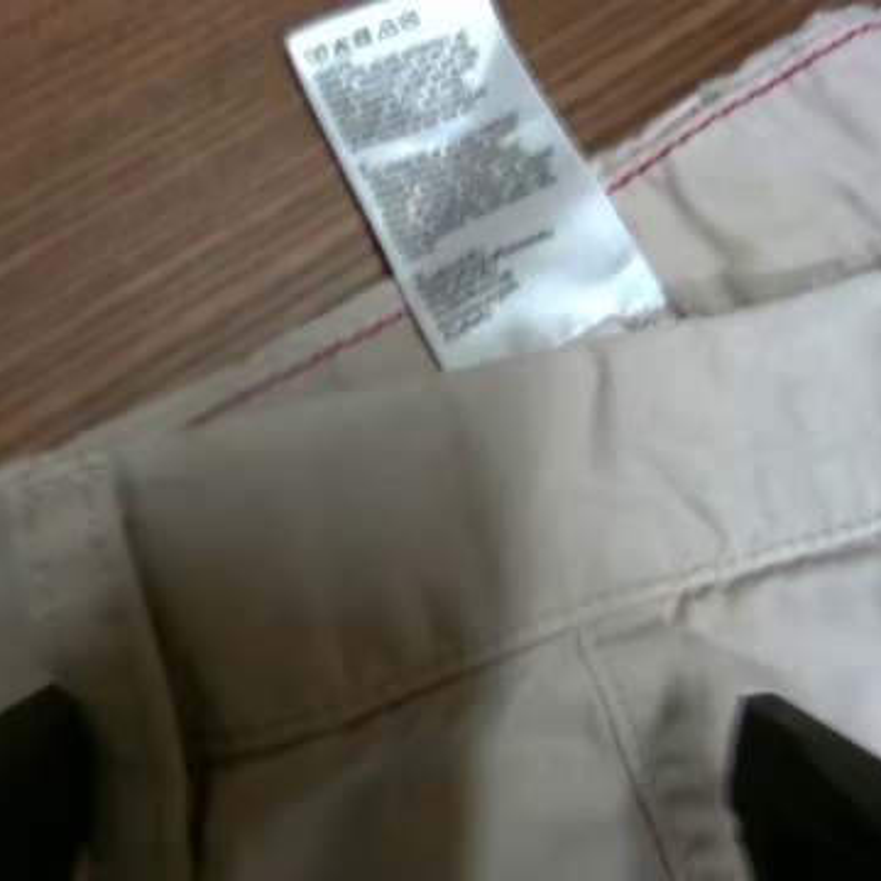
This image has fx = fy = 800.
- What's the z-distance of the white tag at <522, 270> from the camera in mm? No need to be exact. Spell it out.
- one hundred thirty millimetres
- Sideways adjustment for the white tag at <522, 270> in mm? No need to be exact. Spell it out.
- seventeen millimetres right
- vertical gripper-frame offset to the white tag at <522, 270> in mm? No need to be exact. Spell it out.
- forty millimetres up
